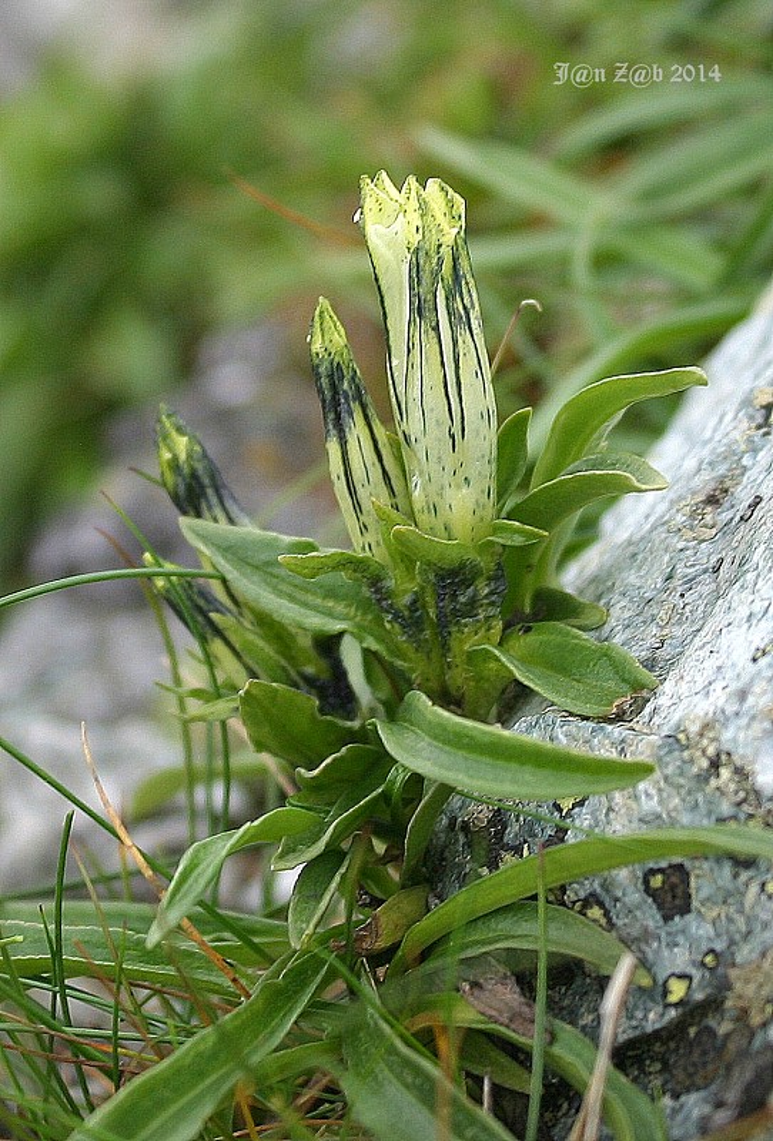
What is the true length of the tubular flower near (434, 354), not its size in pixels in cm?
4 cm
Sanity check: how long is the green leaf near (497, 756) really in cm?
3 cm
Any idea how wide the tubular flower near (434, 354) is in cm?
1 cm
